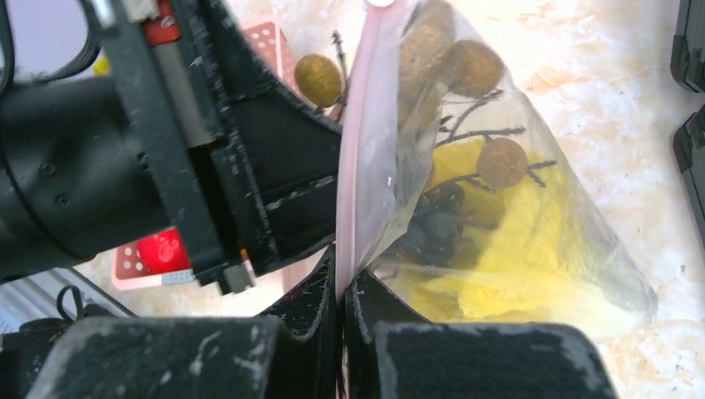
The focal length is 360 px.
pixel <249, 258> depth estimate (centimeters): 11.7
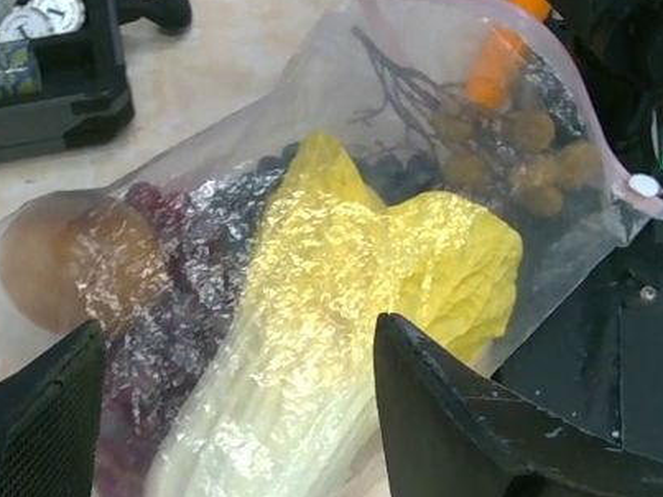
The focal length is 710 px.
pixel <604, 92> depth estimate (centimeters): 43.3
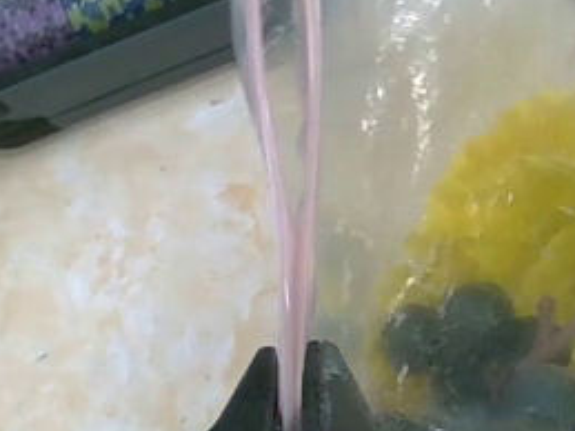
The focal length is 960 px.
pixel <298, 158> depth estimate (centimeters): 12.6
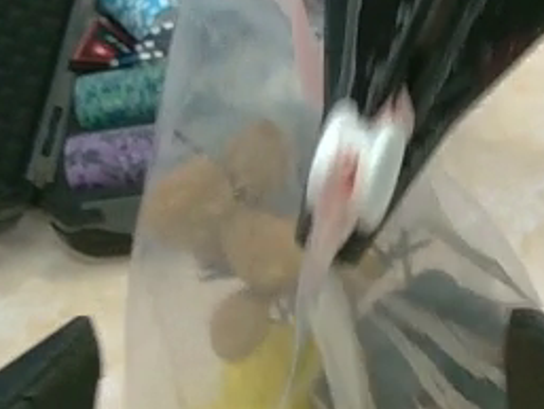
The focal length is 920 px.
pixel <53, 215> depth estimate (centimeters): 52.8
